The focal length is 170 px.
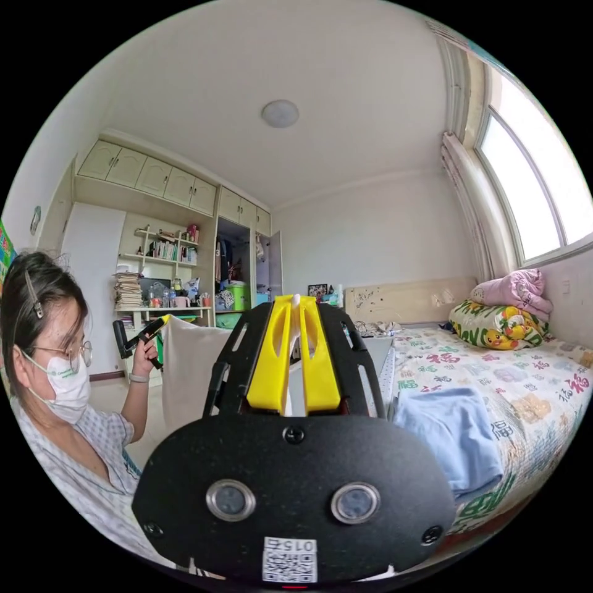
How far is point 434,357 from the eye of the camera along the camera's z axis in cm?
103.8

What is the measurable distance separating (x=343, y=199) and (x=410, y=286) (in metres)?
2.144

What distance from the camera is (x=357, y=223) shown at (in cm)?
302.5

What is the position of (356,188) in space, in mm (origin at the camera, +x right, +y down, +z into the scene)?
(1244, -2241, 3014)

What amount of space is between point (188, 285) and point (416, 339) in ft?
11.618

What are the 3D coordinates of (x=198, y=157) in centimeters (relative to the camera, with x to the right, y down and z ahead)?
(-159.1, -230.6, 202.3)

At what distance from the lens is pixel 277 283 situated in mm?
3813

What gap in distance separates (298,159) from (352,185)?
1.279 meters

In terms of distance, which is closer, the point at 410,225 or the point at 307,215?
the point at 410,225

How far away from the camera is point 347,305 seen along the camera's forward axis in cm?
304.7

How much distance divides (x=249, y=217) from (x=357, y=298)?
268.4cm

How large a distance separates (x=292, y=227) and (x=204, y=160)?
88.60 inches

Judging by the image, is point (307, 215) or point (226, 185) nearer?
point (226, 185)

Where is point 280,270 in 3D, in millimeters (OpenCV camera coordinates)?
(-341, -628, 3771)

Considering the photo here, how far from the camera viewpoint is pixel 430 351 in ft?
3.805

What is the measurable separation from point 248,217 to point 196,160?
1542 millimetres

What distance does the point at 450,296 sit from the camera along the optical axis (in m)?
2.229

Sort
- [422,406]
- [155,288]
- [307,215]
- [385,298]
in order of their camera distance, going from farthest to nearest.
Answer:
[307,215] → [385,298] → [155,288] → [422,406]

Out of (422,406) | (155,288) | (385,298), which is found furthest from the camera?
(385,298)

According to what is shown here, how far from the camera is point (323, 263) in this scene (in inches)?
131.45

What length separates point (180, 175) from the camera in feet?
6.705

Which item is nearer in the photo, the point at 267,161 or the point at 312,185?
the point at 267,161

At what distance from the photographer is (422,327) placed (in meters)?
2.343
